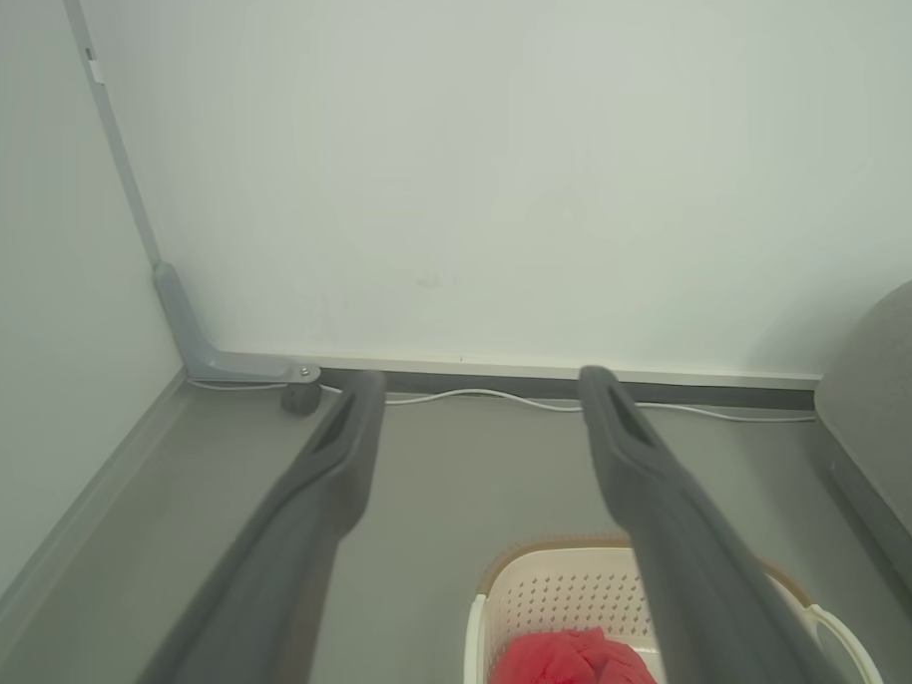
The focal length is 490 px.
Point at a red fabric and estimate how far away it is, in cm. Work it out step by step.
Pixel: (551, 657)
Edge pixels: (503, 656), (638, 656)
Span in the image = 638 - 503 = 135 px
Physical span: about 13.5 cm
Depth = focal length * physical span / span in the image = 490 * 13.5 / 135 = 49.0 cm
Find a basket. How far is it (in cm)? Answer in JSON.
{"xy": [559, 585], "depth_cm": 47.5}
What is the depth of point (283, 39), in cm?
56.3
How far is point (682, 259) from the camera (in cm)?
72.3
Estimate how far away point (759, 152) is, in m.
0.63
